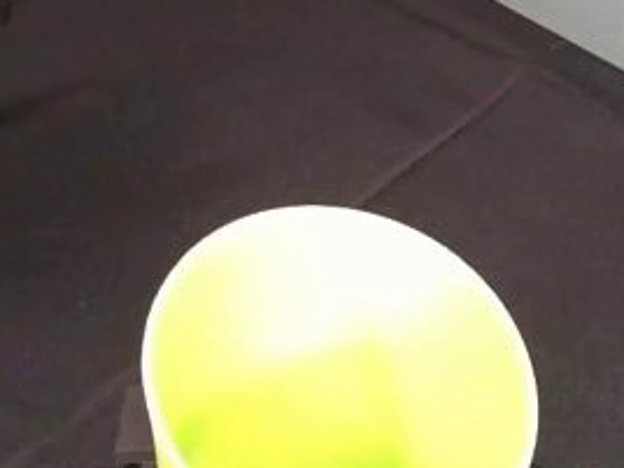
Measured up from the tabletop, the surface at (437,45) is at 0.000 m.
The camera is 0.302 m above the tabletop.
